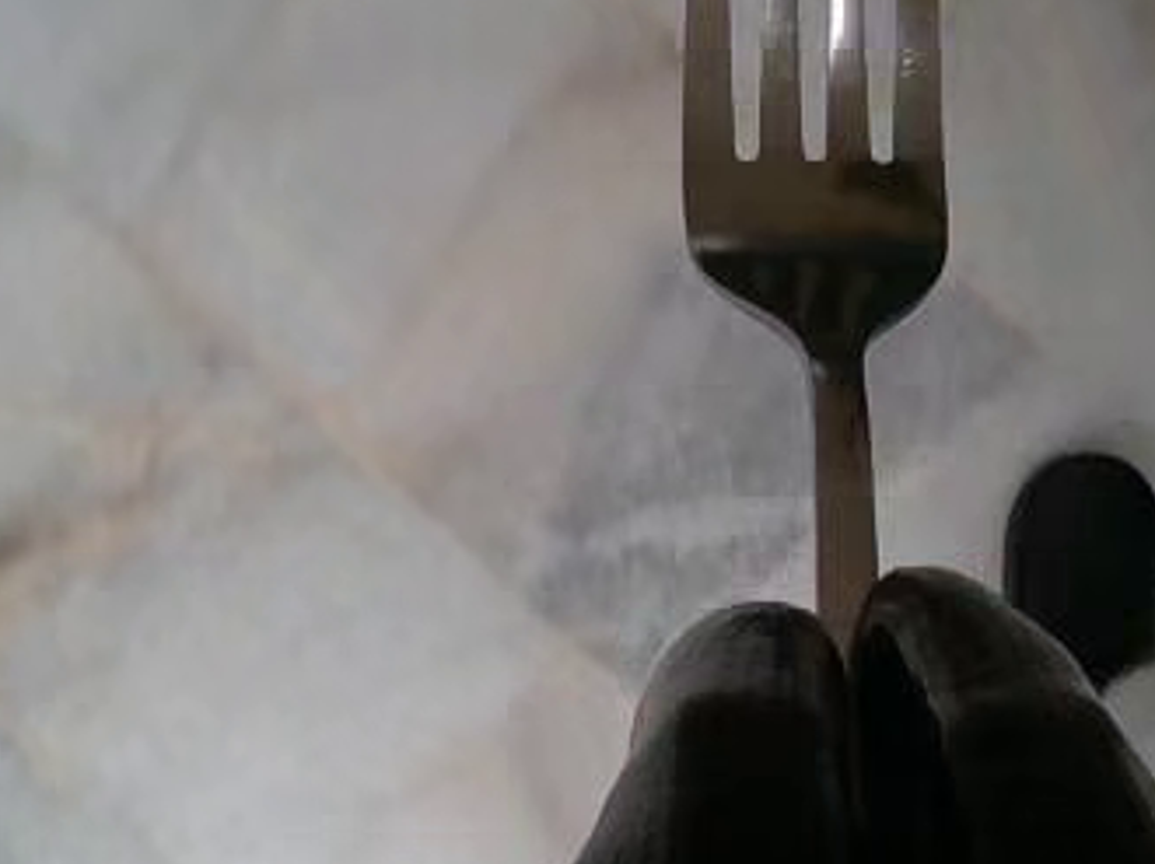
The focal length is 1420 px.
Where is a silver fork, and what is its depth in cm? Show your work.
Location: (827, 246)
Opposite edges: (687, 201), (943, 201)
Size in the image = 943 - 687 = 256 px
Actual size ≈ 2.2 cm
Depth = focal length × actual size / size in the image = 1420 × 2.2 / 256 = 12.2 cm
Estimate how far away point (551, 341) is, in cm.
69.5
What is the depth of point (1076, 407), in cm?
65.1
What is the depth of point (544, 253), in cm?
69.4
